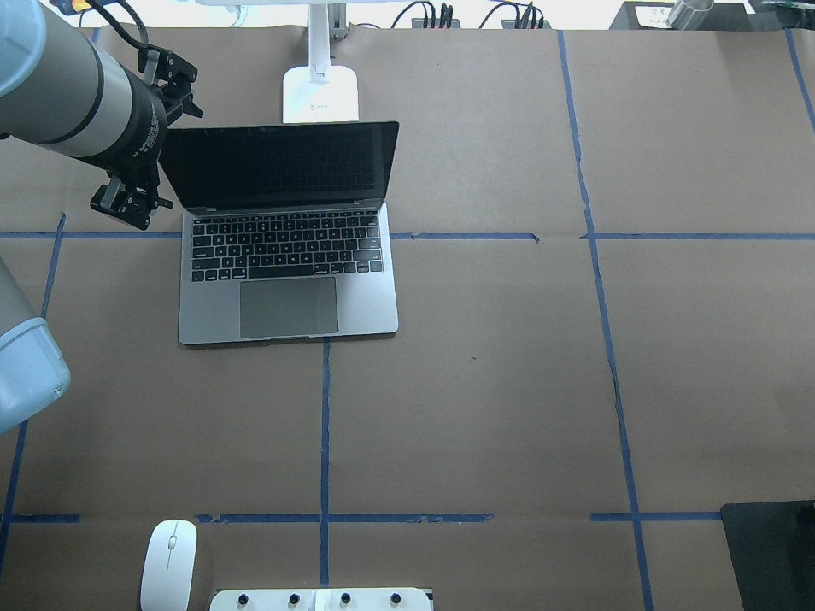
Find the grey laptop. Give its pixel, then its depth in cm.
(282, 230), 89.3 cm
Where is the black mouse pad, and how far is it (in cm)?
(794, 556), 74.4 cm
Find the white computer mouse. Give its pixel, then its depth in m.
(168, 570), 0.710 m
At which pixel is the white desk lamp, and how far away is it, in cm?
(321, 91), 96.8 cm
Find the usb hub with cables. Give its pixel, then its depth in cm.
(445, 20), 112.8 cm
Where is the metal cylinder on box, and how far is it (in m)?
(684, 14), 1.077 m
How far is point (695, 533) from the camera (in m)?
0.757
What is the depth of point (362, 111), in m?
0.980
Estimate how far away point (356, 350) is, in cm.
83.3
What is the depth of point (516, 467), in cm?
78.4
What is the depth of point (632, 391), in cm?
81.8
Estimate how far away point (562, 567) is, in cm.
73.8
